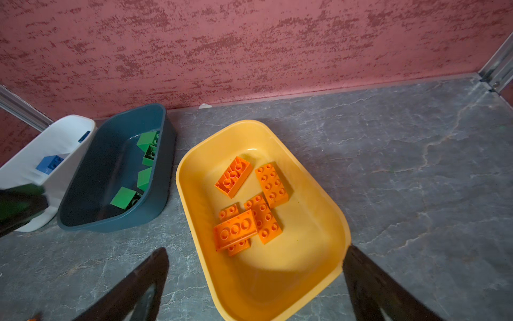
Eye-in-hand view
Report fingertip-to-shallow yellow plastic tub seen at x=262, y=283 range. Answer in a sentence.
Answer: I estimate 17.5 centimeters.
Give the lateral move that would center the gripper on the orange plastic brick seen at x=276, y=196. Tell me briefly.
Answer: 3.8 centimeters to the right, roughly.
How much reach is still needed along the approach axis to get level with the orange plastic brick seen at x=276, y=196? Tell me briefly.
Answer: 15.5 centimeters.
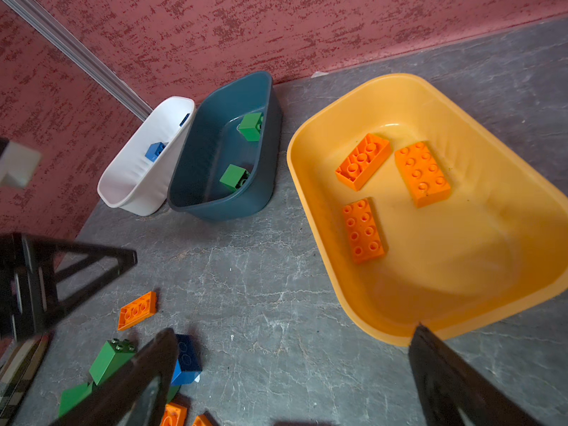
Report fingertip-to-shallow yellow plastic tub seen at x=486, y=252 range. Answer in a sentence.
Answer: I estimate 21.0 centimeters.
Give the lateral move that would center the gripper on the orange plastic brick seen at x=370, y=153. Tell me briefly.
Answer: 10.0 centimeters to the right, roughly.
How much reach is still needed along the approach axis to get level with the orange plastic brick seen at x=370, y=153? Tell me briefly.
Answer: 21.9 centimeters.
